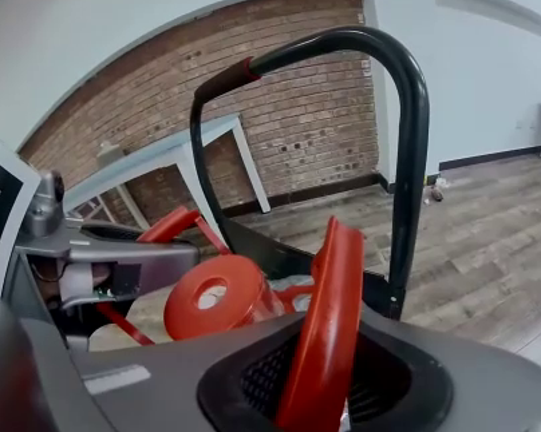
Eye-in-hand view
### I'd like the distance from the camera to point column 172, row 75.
I'd say 115.6 centimeters.

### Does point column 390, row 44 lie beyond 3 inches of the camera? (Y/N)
Y

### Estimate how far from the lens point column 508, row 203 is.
That's 69.9 centimeters.

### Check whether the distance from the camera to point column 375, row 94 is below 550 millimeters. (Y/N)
N

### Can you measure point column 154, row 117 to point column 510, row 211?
About 242.2 centimeters.

